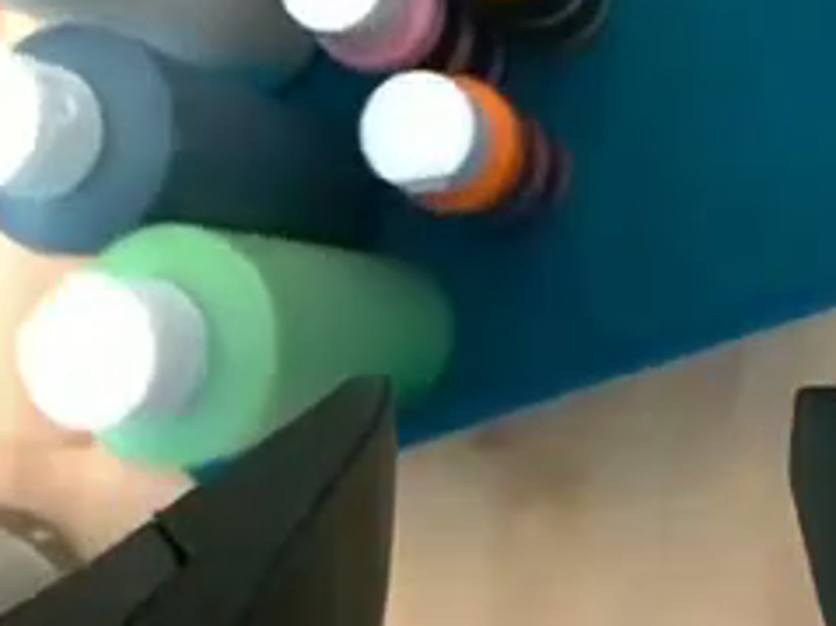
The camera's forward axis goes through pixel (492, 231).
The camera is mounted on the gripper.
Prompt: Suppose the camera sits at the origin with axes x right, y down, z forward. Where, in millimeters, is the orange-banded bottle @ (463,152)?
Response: (-6, -17, 251)

